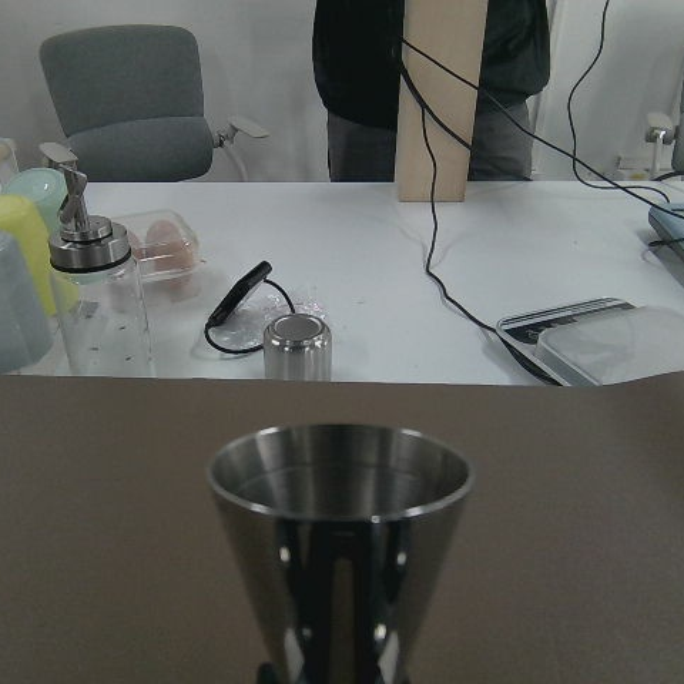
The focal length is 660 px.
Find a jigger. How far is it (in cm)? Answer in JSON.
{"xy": [332, 592], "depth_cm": 15.8}
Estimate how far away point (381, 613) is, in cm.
16.2
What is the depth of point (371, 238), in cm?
83.9
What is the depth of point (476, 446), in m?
0.343
